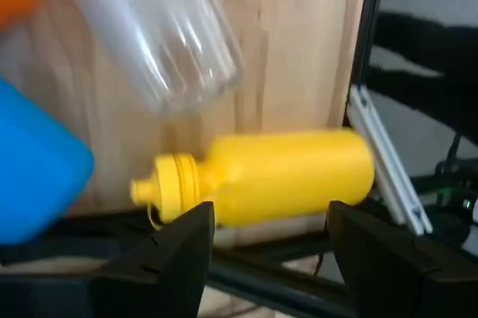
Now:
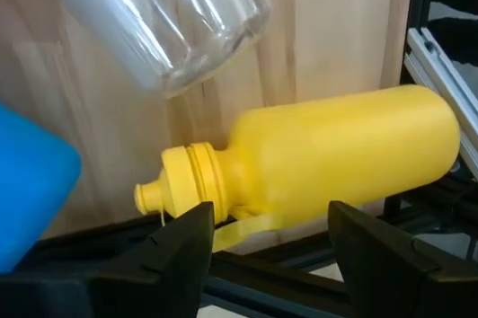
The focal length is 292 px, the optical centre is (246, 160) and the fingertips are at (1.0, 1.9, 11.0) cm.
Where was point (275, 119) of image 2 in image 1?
[242, 144]
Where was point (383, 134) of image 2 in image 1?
[318, 163]
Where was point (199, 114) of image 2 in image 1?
[184, 131]
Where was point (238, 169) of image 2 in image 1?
[211, 178]
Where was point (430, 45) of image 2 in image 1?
[365, 101]
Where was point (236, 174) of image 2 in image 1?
[209, 182]
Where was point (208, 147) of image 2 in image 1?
[190, 158]
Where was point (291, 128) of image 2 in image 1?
[252, 151]
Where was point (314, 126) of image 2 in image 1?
[269, 152]
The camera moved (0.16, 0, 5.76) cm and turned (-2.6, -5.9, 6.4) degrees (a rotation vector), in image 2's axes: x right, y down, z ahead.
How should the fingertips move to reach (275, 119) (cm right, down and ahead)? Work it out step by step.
Match in image 1: (242, 144)
Lens distortion: small, but the shift is too small to rely on once the turn is undone
Estimated depth: about 16.1 cm
Right of the camera = (x - centre x) * depth / focal length = (275 - 246) * 16.1 / 292 = 1.6 cm
Down from the camera = (y - centre y) * depth / focal length = (119 - 160) * 16.1 / 292 = -2.3 cm
Offset = (right, down, depth) - fingertips = (1.6, -2.3, 16.1) - (1.0, 1.9, 11.0) = (0.6, -4.2, 5.1) cm
Between the fingers? no
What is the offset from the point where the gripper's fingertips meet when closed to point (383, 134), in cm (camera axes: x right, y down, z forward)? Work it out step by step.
Match in image 1: (318, 163)
Lens distortion: small
With the camera's turn undone = (318, 163) rotated by (2.6, 5.9, -6.4) degrees = (350, 140)
Shift in x = 350 - 383 = -33 px
Pixels from centre = 350 - 246 = 104 px
Depth = (focal length * move right - pixels from centre * move ahead) / shift = (292 * 0.16 - 104 * 5.76) / (-33) = (46.72 - 599.04) / (-33) = -552.32 / (-33) = 16.7 cm
Right of the camera = (x - centre x) * depth / focal length = (383 - 246) * 16.7 / 292 = 7.8 cm
Down from the camera = (y - centre y) * depth / focal length = (134 - 160) * 16.7 / 292 = -1.5 cm
Offset = (right, down, depth) - fingertips = (7.8, -1.5, 16.7) - (1.0, 1.9, 11.0) = (6.8, -3.4, 5.7) cm
Between the fingers? no
